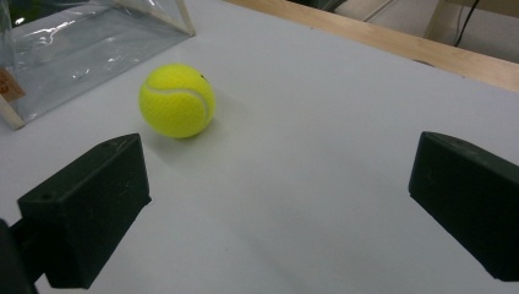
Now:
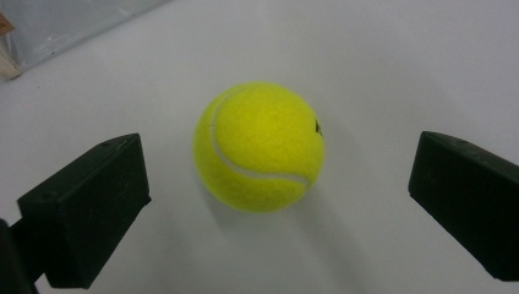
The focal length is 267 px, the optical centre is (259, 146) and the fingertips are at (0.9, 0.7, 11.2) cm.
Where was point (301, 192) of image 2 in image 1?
[200, 103]
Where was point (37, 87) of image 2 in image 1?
[34, 134]
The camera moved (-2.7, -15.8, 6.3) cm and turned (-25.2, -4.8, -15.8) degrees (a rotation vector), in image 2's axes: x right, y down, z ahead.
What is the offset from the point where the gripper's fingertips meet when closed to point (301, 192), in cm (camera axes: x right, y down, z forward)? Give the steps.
In image 1: (200, 103)
Lens distortion: small
With the camera's turn undone = (200, 103) rotated by (25.2, 4.8, 15.8) degrees = (248, -49)
Disparity in y = -49 - 192 = -241 px
Pixels from centre = -49 - 146 = -195 px
Depth = (focal length · move down - pixels from centre · move ahead) / disparity = (267 · (-15.8) - (-195) · 6.3) / (-241) = (-4218.6 - (-1228.5)) / (-241) = -2990.1 / (-241) = 12.4 cm
Right of the camera = (x - centre x) · depth / focal length = (301 - 259) · 12.4 / 267 = 2.0 cm
Down from the camera = (y - centre y) · depth / focal length = (192 - 146) · 12.4 / 267 = 2.1 cm
From the fingertips = (right, down, depth) - fingertips = (2.0, 2.1, 12.4) - (0.9, 0.7, 11.2) = (1.1, 1.4, 1.2) cm
Would the fingertips close on that exact spot? maybe
